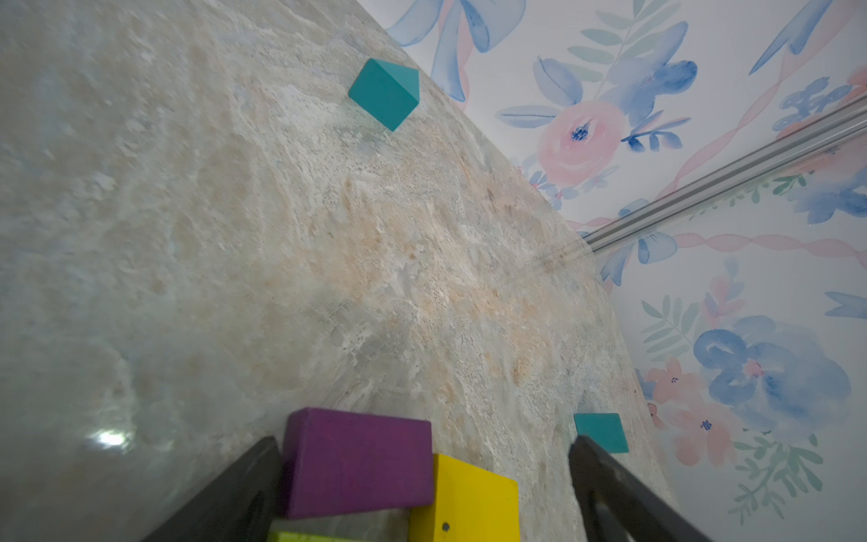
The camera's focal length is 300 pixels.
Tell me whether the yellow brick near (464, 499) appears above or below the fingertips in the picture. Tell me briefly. The yellow brick near (464, 499) appears below the fingertips in the picture.
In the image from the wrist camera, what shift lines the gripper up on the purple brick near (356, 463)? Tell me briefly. You'd go 2.4 cm left and 1.2 cm down.
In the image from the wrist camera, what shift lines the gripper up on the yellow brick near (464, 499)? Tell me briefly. You'd go 1.6 cm right and 5.4 cm down.
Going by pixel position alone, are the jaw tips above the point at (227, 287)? No.
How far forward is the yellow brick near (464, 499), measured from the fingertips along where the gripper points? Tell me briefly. 1.5 cm more.
